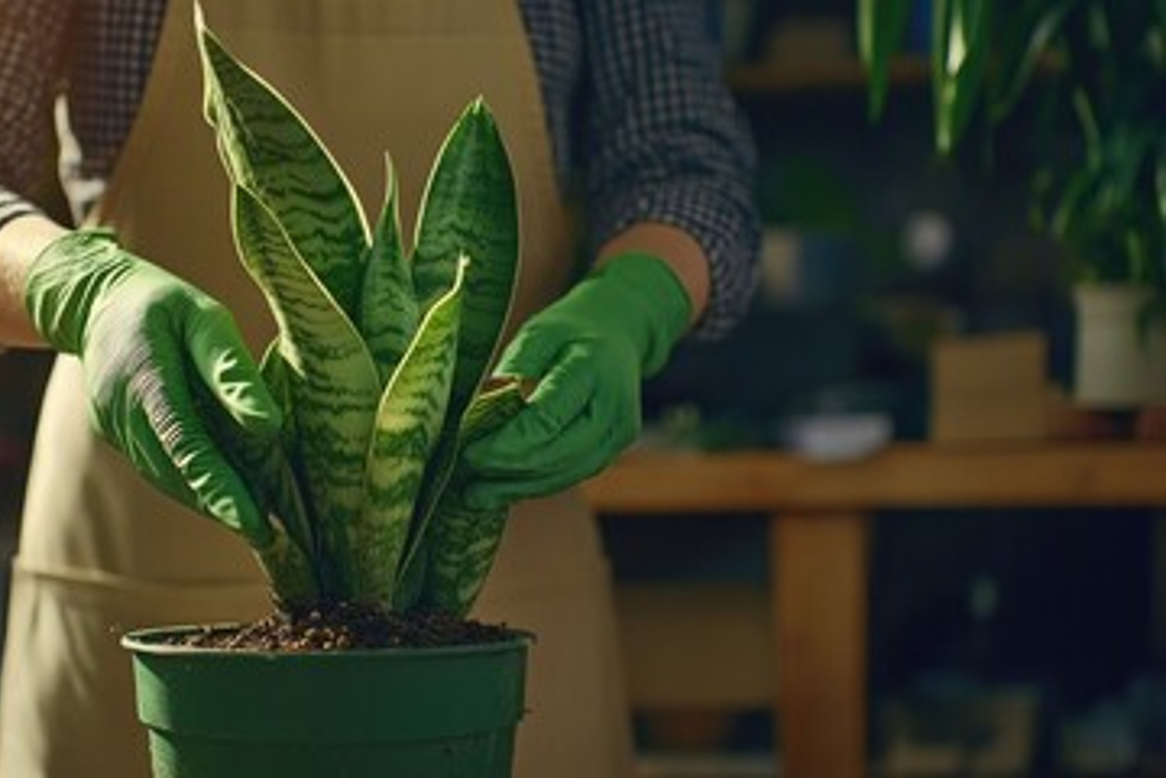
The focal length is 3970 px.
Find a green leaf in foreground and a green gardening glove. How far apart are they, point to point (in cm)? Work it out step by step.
Green leaf in foreground: pixel (315, 371), depth ≈ 200.7 cm
Green gardening glove: pixel (153, 367), depth ≈ 207.4 cm
Gap across the image ≈ 8.6 cm
Depth gap = 207.4 − 200.7 = 6.7 cm
Straight-line distance = √(gap across the image² + depth gap²) = √(8.6² + 6.7²) = 10.9 cm
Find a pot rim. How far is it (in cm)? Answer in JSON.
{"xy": [163, 646], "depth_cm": 193.2}
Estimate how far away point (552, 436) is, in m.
2.071
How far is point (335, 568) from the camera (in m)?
2.035
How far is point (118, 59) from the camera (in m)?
2.644
